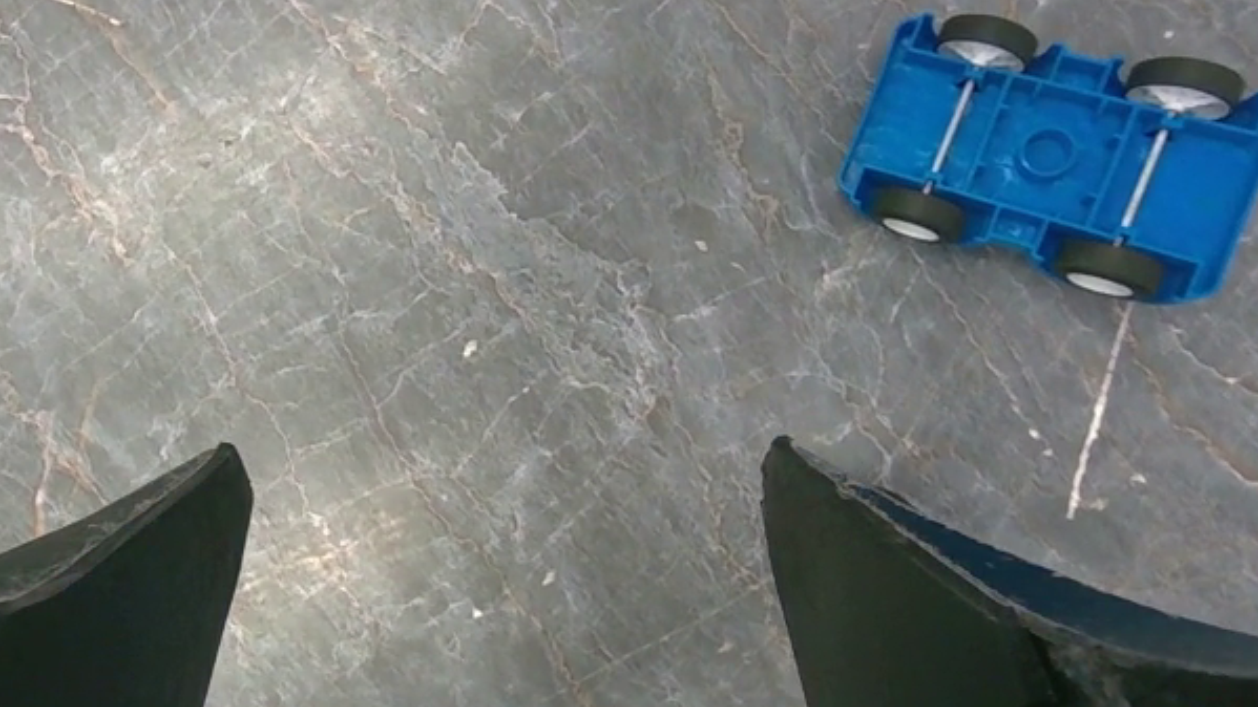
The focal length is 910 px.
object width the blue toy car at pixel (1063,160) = 0.055 metres.
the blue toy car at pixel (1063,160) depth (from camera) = 0.238 metres.
